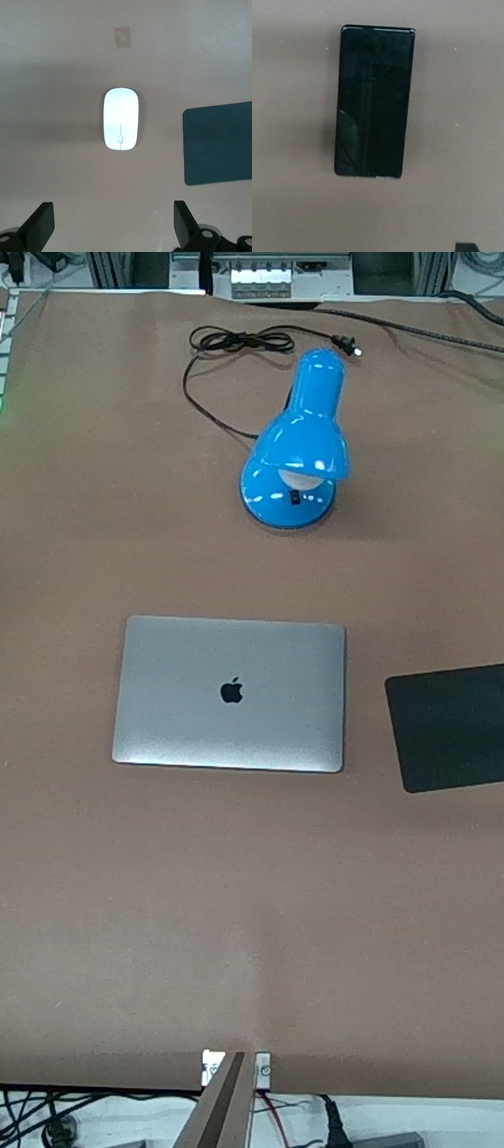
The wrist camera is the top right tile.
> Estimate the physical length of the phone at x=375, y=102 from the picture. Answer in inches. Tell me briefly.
The actual length of the phone at x=375, y=102 is close to 6.1 in.
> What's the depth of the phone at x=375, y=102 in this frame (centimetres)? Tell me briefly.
Seen from the camera, the phone at x=375, y=102 lies at a depth of 41.6 cm.
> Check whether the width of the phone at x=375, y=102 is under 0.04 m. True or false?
False
